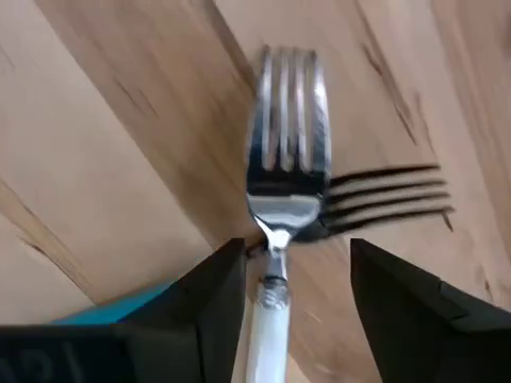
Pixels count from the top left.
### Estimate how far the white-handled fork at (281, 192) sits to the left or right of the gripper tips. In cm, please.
Left by 0.7 cm.

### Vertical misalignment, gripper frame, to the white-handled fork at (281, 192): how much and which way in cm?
Up by 1.9 cm.

